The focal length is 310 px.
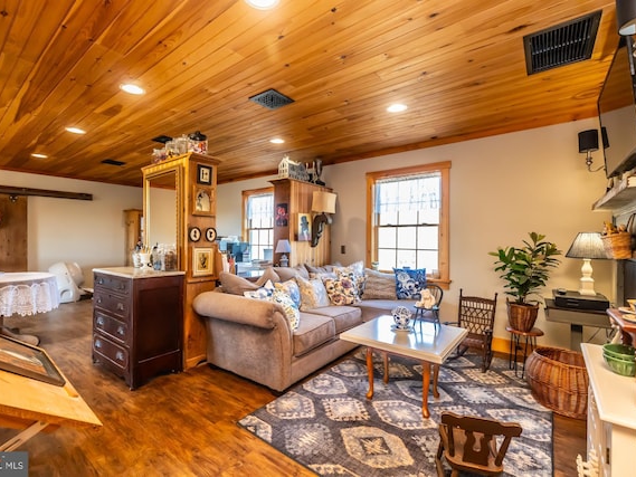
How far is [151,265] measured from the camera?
3.18 metres

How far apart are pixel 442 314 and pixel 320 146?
2773mm

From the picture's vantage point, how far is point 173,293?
2866 mm

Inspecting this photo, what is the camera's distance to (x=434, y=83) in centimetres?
255

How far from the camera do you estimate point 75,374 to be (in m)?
2.79

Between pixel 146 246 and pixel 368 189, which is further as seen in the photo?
pixel 368 189

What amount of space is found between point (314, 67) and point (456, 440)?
8.39ft

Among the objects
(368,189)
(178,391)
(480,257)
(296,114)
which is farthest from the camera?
(368,189)

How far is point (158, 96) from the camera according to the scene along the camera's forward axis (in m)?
2.72

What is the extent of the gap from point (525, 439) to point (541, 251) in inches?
76.0

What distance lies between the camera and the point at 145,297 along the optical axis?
2643 millimetres

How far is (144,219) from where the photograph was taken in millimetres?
3527

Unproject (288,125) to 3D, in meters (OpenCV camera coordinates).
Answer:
(-0.33, -1.27, 3.49)

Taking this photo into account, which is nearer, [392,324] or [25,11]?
[25,11]

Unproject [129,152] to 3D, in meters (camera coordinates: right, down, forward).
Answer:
(-2.84, -1.29, 4.57)

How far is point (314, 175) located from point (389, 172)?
46.2 inches

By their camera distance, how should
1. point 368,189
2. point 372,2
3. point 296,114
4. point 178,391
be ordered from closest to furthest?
point 372,2
point 178,391
point 296,114
point 368,189

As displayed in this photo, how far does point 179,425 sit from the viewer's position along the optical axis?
6.89 ft

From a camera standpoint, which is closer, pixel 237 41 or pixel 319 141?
pixel 237 41

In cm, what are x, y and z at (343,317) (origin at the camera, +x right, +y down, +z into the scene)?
(27, 84, 332)

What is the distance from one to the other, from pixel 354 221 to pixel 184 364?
9.91 ft

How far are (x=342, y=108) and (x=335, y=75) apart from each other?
0.66 metres

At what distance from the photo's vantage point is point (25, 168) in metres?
5.52
